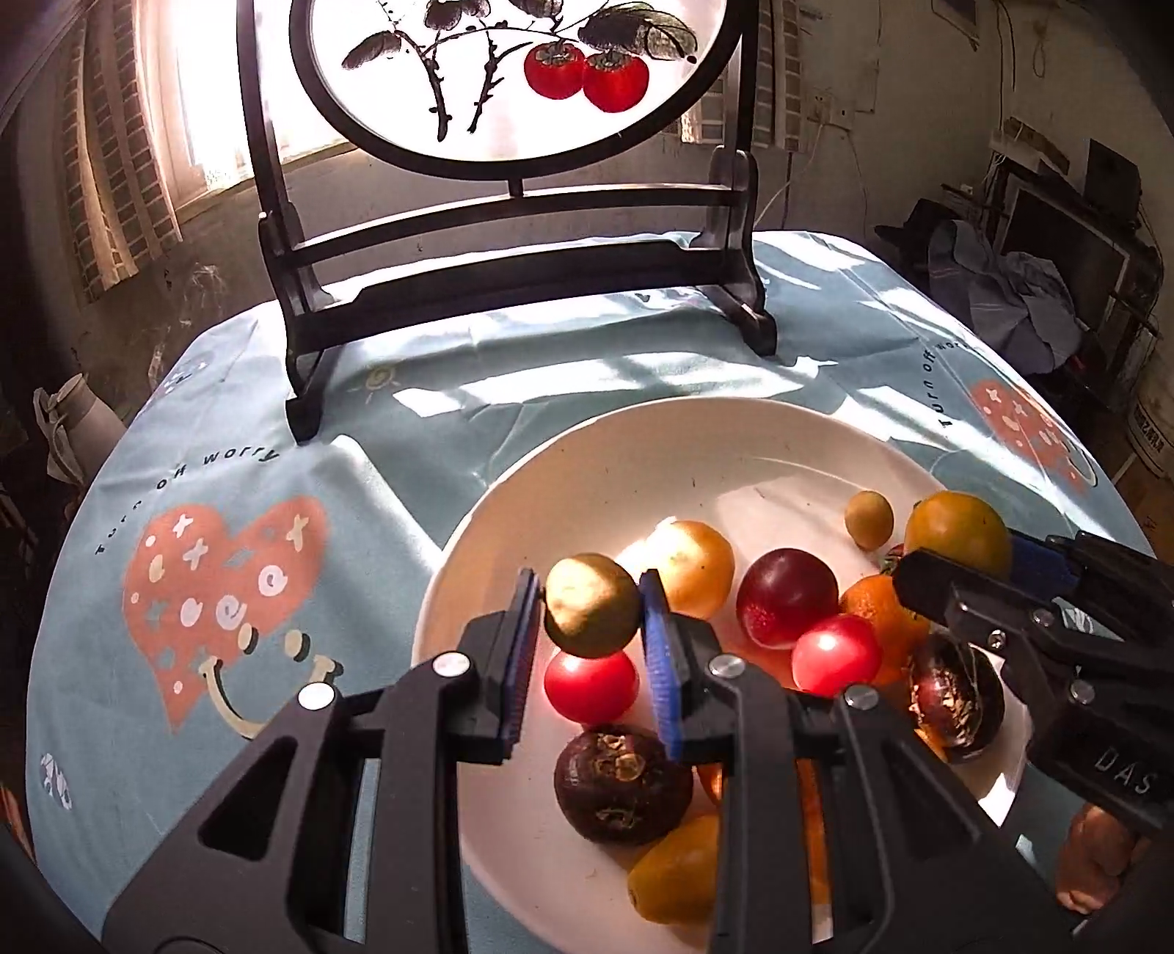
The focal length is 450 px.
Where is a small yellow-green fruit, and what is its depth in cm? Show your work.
Pixel: (593, 605)
Endpoints: (546, 605), (640, 605)
Span in the image = 640 − 546 = 94 px
Actual span ≈ 2.4 cm
Depth = focal length × actual span ÷ span in the image = 450 × 2.4 ÷ 94 = 11.5 cm
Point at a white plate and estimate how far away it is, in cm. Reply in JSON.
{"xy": [624, 470], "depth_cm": 21.0}
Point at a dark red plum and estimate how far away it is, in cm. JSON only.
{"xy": [787, 605], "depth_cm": 13.9}
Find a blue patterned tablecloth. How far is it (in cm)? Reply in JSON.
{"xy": [220, 557], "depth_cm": 18.3}
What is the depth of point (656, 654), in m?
0.090
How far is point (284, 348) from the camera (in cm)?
34.0
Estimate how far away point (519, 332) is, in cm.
32.6
